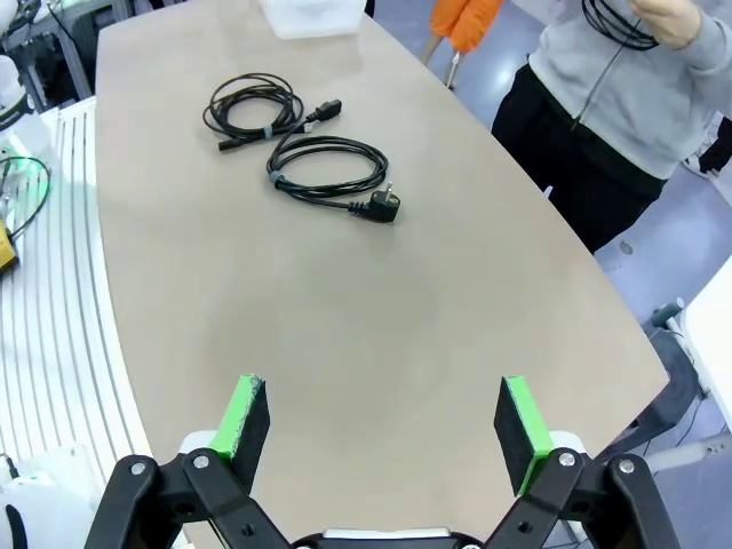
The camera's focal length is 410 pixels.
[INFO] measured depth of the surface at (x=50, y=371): 50.1cm
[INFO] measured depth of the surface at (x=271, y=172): 50.9cm
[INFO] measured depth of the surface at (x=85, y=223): 63.1cm
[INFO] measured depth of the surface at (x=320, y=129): 58.4cm
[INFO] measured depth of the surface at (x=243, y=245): 47.5cm
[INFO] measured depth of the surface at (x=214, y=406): 38.3cm
